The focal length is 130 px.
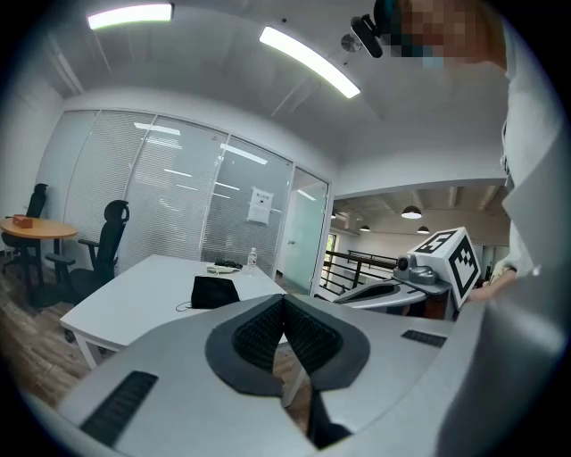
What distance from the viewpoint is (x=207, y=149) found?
1491 mm

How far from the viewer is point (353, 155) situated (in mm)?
2477

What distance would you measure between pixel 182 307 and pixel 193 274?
15.93 inches

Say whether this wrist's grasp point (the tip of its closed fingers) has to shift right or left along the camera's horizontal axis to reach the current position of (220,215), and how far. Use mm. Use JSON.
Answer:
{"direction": "left", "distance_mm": 820}

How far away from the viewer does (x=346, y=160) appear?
263.3cm

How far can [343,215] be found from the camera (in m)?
3.76

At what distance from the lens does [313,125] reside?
239.7 centimetres

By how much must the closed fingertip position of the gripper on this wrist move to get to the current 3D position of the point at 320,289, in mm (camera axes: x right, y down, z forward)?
(821, 1284, 2665)

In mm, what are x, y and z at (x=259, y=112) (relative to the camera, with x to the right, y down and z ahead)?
(-404, -1969, 1808)

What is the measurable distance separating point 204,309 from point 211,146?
1896mm

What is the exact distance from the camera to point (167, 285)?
542mm

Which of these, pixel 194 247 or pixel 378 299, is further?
pixel 194 247

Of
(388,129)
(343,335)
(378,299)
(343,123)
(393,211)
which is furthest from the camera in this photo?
(393,211)

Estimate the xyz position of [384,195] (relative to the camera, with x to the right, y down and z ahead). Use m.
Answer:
(2.456, -0.813, 2.747)

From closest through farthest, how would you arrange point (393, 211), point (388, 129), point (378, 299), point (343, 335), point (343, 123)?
point (343, 335), point (378, 299), point (388, 129), point (343, 123), point (393, 211)

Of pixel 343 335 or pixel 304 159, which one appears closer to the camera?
pixel 343 335

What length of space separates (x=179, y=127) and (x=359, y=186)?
303.4 cm

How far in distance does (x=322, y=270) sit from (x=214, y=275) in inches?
97.02

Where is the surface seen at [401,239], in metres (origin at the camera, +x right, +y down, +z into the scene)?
(2.969, 0.256, 2.721)

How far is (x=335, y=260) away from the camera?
2.93m

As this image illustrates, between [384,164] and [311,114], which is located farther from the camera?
[311,114]

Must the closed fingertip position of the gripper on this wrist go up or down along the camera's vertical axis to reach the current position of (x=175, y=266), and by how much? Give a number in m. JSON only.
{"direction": "down", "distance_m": 0.221}

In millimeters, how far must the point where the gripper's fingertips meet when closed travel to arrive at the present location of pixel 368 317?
66

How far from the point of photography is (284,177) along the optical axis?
2.11 meters

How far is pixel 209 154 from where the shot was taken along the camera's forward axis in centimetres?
150.9

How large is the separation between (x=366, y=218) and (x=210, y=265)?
13.378 ft

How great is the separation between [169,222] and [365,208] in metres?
4.34
